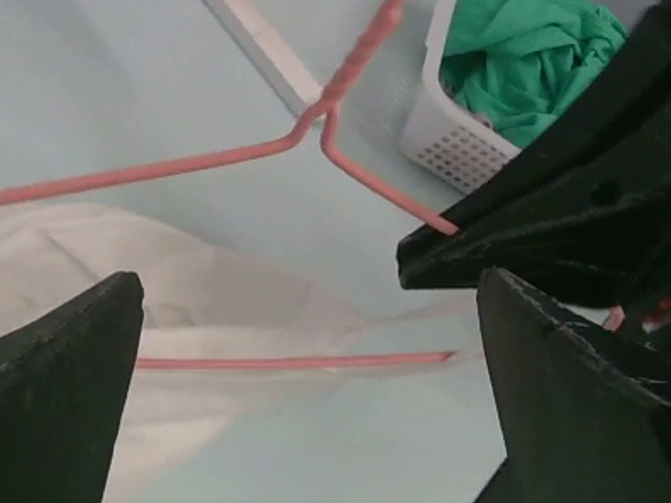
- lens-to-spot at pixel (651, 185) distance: 7.7 inches.
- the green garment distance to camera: 24.7 inches.
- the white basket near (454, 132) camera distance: 21.6 inches.
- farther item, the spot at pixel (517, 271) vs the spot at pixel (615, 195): The spot at pixel (517, 271).
